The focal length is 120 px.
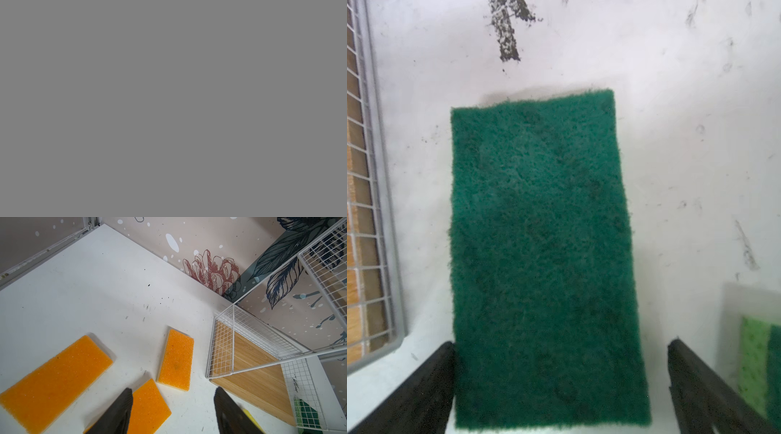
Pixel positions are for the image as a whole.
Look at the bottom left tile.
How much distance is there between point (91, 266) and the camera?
1.023 ft

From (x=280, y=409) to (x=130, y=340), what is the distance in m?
0.447

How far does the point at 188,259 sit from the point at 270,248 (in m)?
0.268

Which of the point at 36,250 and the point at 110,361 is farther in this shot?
the point at 36,250

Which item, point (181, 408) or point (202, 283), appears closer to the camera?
point (181, 408)

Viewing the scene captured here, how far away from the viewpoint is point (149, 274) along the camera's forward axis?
386 millimetres

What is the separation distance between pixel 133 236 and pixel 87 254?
19.5 cm

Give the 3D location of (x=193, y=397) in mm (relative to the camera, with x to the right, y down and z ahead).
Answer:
(46, 154, 271)

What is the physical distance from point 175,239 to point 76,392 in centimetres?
47.0

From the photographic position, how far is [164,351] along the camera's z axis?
0.279m

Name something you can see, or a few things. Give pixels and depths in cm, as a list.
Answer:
- flat orange foam sponge (150, 404): 21.6 cm

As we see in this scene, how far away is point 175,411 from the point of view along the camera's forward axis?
0.244 meters

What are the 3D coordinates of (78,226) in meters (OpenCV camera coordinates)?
(-0.309, -0.295, 0.399)

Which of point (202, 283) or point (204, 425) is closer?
point (204, 425)

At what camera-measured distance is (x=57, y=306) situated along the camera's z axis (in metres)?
0.238

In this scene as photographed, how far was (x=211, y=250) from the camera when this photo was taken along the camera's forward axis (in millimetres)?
429

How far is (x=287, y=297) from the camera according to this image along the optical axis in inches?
19.50

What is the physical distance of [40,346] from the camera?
0.662 ft
